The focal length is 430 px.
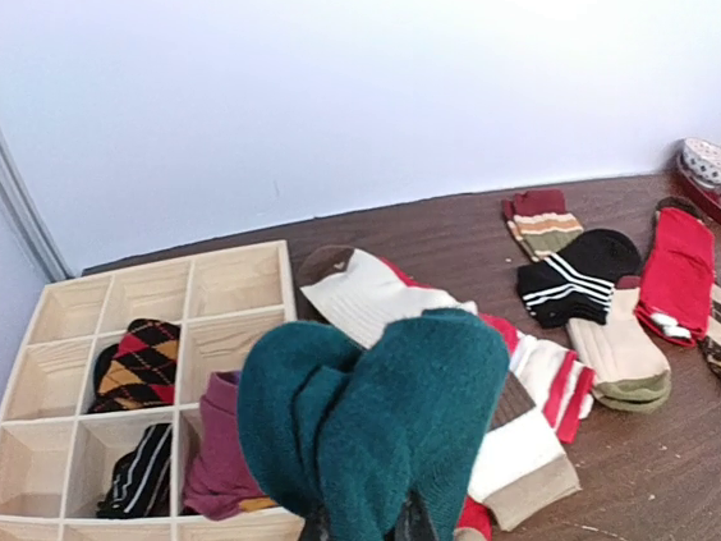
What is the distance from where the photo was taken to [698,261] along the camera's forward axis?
0.390m

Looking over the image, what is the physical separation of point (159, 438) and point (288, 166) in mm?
327

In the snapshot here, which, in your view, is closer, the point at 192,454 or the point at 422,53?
the point at 192,454

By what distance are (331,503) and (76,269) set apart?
1.838 ft

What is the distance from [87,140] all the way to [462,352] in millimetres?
467

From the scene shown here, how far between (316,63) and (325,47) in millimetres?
19

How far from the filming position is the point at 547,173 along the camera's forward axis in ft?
1.898

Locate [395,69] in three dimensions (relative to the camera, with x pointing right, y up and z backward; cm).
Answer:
(3.8, 22.0, -43.5)

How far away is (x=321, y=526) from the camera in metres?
0.070

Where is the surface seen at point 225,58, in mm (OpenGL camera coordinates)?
(-135, 215, -384)

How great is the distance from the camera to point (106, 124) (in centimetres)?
38.9

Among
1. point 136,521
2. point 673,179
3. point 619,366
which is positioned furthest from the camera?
point 673,179

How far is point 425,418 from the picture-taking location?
85mm

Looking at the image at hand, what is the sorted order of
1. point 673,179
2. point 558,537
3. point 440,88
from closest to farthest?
point 558,537
point 440,88
point 673,179

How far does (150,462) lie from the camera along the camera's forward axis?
0.251 m

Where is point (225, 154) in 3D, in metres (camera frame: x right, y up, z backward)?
(-0.150, 0.131, -0.453)

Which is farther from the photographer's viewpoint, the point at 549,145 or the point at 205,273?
the point at 549,145

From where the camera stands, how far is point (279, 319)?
0.346 m

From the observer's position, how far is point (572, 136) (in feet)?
1.789

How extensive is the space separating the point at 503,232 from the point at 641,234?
19.8cm

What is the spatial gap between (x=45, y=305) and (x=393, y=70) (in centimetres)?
44.5

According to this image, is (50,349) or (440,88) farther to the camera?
(440,88)

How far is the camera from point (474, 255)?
0.454 metres
